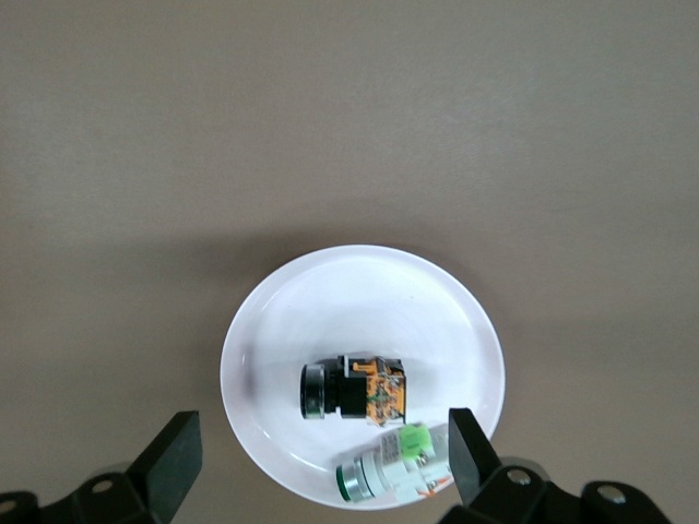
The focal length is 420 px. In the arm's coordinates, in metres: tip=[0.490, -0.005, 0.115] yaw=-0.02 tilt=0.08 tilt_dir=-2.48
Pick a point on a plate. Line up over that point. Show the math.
Plate: at (355, 300)
Spot straight below the gripper: (344, 323)
Error right in the picture ≈ 0.007 m
Error up in the picture ≈ 0.015 m
Picture right, in the arm's axes = (cos(yaw), sin(yaw)) = (cos(-0.02), sin(-0.02)) = (1.000, -0.020)
Picture up, in the arm's axes = (-sin(yaw), cos(yaw)) = (0.020, 1.000)
Move = error right · picture right + error up · picture up = 0.007 · (1.000, -0.020) + 0.015 · (0.020, 1.000) = (0.007, 0.015) m
Goal = tip + move = (0.490, -0.005) + (0.007, 0.015) = (0.497, 0.010) m
Distance to move = √(0.007² + 0.015²) = 0.017 m
Lined up before moving (within 0.02 m)? 0.017 < 0.02, so yes
